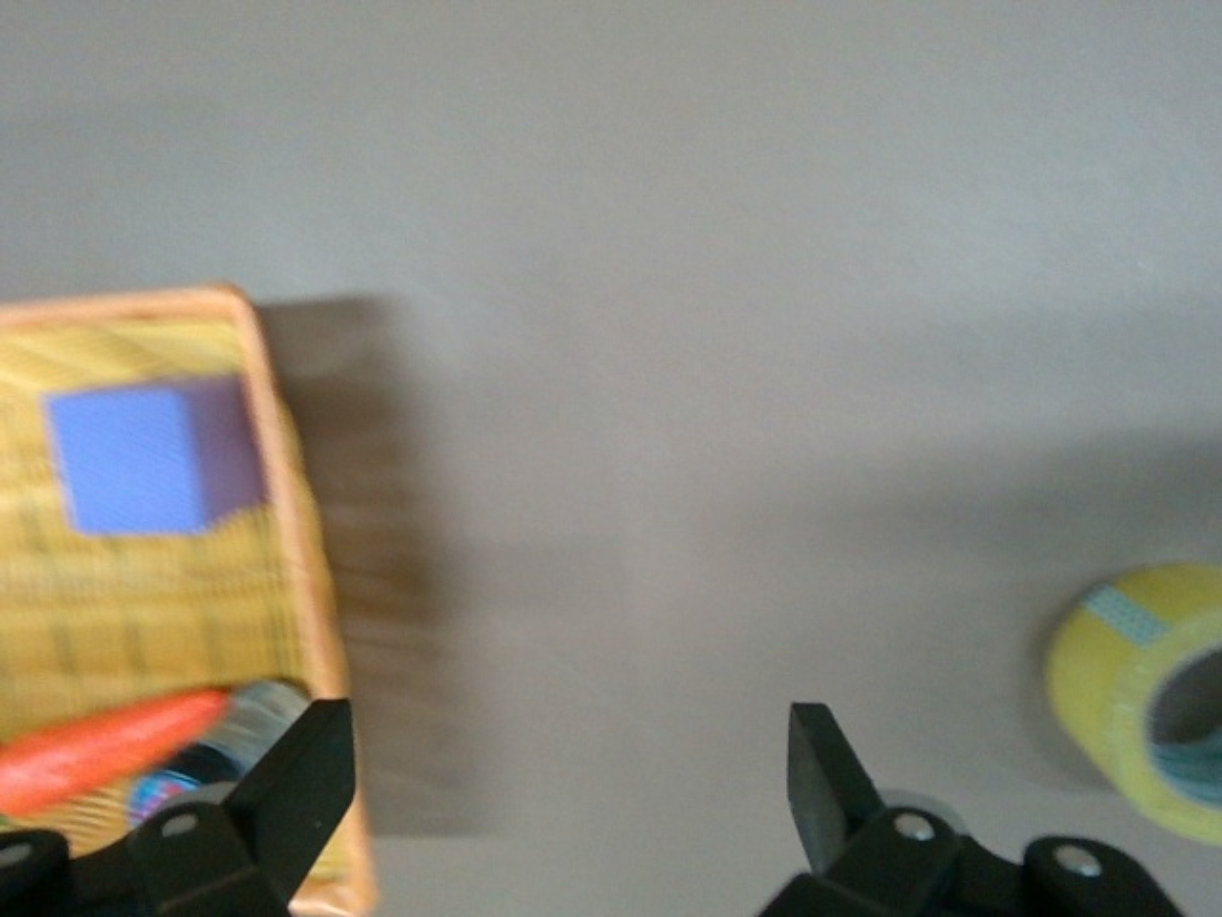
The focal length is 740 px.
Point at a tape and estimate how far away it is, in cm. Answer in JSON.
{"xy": [1135, 654], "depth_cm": 29.3}
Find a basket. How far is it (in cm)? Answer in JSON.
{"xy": [111, 621], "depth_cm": 39.0}
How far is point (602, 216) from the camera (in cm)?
33.1
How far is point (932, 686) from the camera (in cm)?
35.7
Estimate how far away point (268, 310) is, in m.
0.35
